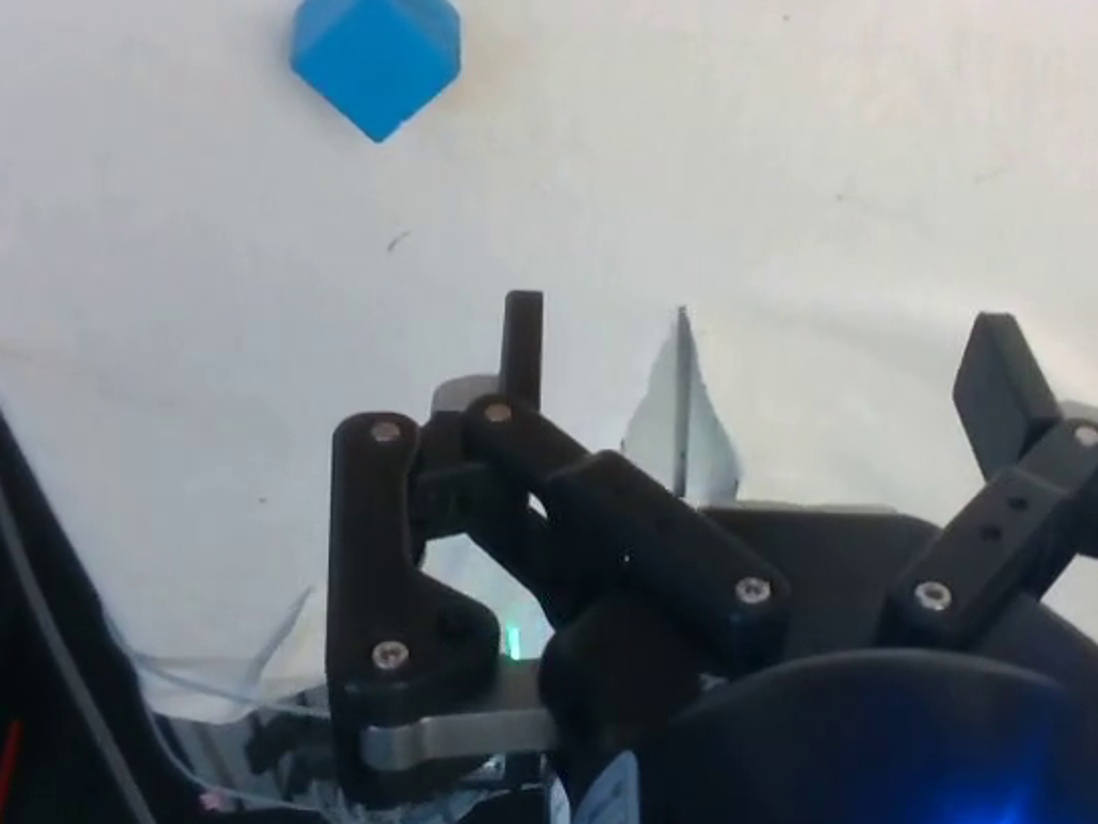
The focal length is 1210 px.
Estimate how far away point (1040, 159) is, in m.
0.613
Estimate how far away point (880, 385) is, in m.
0.716
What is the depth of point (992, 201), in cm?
62.8
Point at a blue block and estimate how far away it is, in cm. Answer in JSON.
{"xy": [375, 59], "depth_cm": 49.3}
